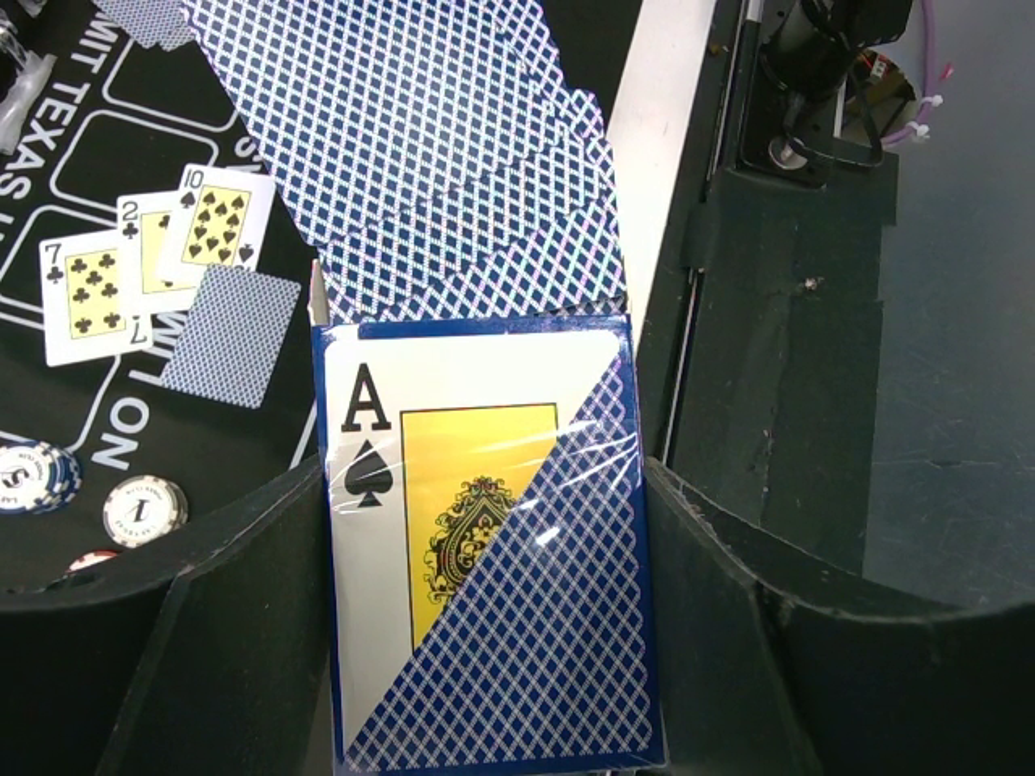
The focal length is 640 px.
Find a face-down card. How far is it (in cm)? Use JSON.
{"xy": [232, 335], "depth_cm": 40.1}
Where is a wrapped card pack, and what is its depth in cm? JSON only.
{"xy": [485, 550], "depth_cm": 12.4}
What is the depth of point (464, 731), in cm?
11.9
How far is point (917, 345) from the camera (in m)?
0.447
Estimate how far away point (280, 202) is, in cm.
42.8
